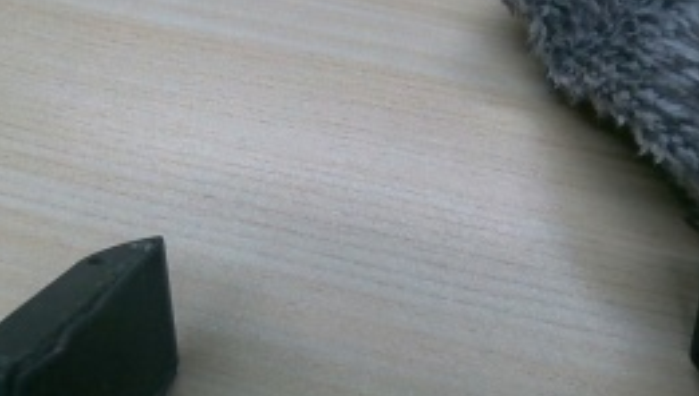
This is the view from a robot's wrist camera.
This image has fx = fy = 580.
Question: How far is it from the surface at x=46, y=65 over to the surface at x=443, y=22? Answer in meters.
Answer: 0.091 meters or so.

Question: Report the depth value at the surface at x=676, y=124. Answer in meters.
Answer: Roughly 0.089 meters from the viewpoint.

Question: Using depth, how far is the surface at x=373, y=105 from the surface at x=676, y=124? Answer in meters.
Answer: They're about 0.060 meters apart.

